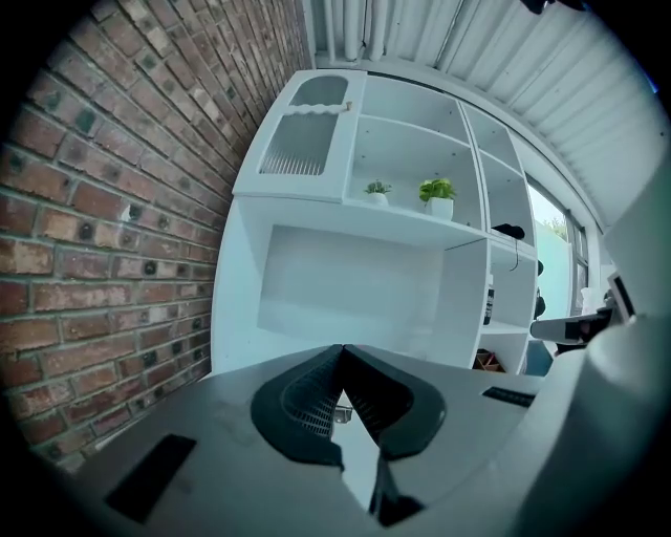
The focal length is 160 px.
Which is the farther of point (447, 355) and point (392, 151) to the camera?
point (392, 151)

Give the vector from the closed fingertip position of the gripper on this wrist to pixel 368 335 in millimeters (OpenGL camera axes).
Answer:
(119, -233, -533)

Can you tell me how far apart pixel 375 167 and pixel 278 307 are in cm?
73.0

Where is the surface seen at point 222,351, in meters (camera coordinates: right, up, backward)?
(-0.335, -0.242, -0.367)

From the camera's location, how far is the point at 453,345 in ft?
1.303

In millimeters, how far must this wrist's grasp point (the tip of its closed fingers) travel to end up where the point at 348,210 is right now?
331

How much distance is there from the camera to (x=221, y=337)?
1.200ft

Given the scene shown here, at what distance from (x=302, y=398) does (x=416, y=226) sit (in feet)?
1.422

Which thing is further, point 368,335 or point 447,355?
point 368,335

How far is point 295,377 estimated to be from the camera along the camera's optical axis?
0.065 meters

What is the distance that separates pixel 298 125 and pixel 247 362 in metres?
0.789

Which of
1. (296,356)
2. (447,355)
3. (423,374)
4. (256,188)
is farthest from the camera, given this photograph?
(447,355)

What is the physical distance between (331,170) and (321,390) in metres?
0.396

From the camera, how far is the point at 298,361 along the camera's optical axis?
82 millimetres

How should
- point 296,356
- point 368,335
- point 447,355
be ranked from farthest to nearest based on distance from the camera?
point 368,335
point 447,355
point 296,356

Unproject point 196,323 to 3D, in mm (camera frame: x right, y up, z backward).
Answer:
(-468, -182, -404)

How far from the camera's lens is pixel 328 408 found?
82 millimetres

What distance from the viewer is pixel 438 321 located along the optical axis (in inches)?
20.01

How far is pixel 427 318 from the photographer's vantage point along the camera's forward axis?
2.109ft

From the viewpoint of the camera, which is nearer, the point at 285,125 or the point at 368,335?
the point at 285,125

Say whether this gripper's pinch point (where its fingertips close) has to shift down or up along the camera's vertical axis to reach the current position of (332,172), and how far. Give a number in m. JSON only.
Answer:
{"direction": "up", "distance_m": 0.277}

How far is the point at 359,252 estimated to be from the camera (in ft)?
2.196

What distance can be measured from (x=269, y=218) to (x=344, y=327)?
1.709ft

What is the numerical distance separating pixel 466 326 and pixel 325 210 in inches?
20.06

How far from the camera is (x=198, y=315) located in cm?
41.3

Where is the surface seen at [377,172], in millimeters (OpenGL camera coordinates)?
(165, 404, -599)

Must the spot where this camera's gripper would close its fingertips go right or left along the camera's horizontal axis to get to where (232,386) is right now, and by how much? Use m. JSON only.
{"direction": "left", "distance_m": 0.054}
